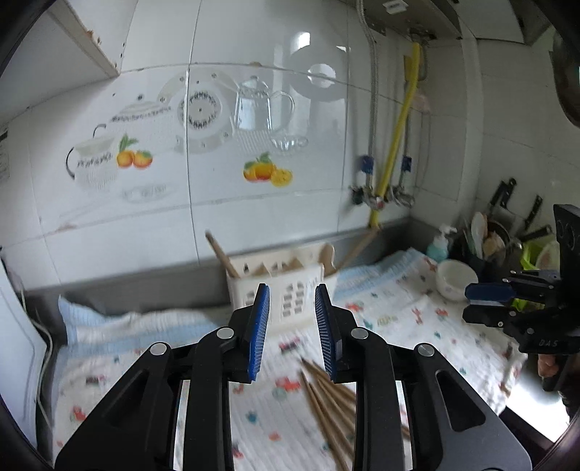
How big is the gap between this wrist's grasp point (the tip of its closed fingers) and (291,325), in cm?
28.6

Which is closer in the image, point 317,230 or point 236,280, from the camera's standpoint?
point 236,280

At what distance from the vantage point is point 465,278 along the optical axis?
46.3 centimetres

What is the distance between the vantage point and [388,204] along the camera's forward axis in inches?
23.74

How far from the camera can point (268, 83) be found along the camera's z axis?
1.101 feet

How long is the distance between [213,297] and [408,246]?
2.037 ft

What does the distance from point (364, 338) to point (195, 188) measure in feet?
1.178

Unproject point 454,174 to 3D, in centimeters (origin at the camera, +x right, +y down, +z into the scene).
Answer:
(47.3, -17.5, 51.1)

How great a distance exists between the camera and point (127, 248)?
322 millimetres

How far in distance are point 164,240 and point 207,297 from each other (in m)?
0.143

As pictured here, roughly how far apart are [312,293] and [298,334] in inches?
3.47

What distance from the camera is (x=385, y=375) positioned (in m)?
0.054

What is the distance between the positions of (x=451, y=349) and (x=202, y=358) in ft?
1.543

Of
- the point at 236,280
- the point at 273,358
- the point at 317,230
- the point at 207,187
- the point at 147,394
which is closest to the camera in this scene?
the point at 147,394

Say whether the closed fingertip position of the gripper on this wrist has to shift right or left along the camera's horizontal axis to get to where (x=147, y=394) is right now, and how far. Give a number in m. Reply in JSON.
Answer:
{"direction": "left", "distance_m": 0.043}

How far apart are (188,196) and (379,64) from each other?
55.0 cm

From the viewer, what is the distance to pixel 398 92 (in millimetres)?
476

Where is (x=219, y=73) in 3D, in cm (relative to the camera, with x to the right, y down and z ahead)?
(-12.2, -27.1, 28.9)

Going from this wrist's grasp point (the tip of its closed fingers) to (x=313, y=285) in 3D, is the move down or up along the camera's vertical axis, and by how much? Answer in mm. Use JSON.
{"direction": "down", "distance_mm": 50}

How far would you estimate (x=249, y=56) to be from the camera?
0.297 metres

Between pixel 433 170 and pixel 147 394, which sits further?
pixel 433 170

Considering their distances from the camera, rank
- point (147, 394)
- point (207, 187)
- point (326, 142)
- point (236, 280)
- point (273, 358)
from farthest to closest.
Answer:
point (326, 142) → point (207, 187) → point (273, 358) → point (236, 280) → point (147, 394)

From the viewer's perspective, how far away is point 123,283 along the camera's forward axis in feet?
1.048

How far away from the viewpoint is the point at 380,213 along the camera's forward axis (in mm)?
599

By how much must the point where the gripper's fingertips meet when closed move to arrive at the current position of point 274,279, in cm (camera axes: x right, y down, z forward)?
(-2.6, 3.2, 19.2)

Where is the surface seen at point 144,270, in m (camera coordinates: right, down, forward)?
(-0.279, 0.068, 0.351)

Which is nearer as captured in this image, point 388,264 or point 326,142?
point 326,142
